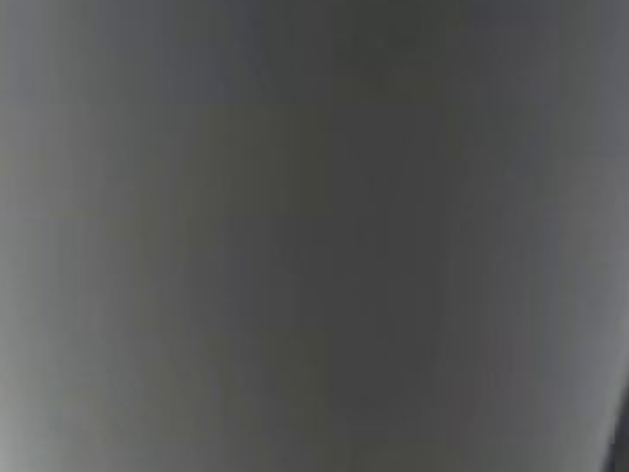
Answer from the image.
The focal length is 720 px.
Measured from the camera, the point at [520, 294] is 4.5 cm away.
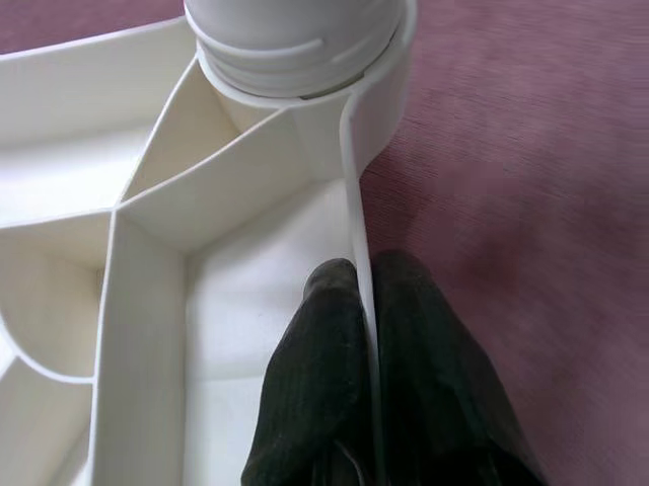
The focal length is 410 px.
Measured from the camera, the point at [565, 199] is 15.7 cm away.
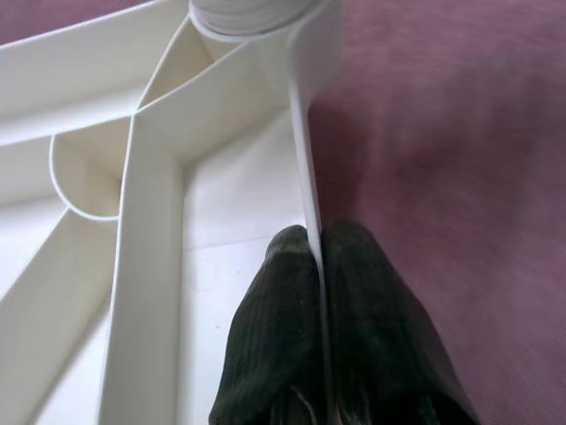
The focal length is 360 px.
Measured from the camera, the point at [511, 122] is 17.0 cm away.
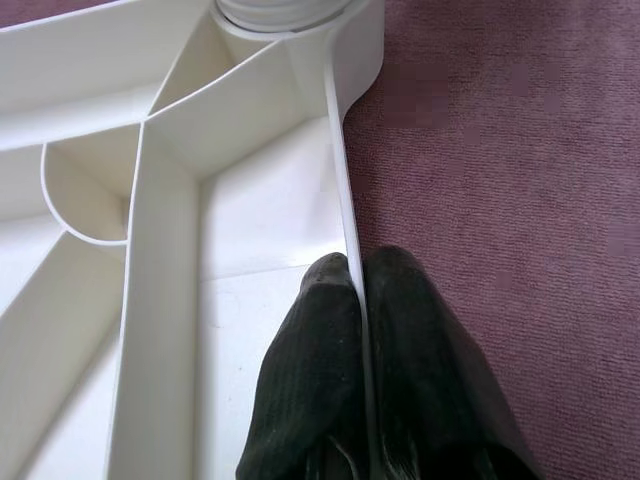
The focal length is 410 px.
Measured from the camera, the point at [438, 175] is 14.6 cm away.
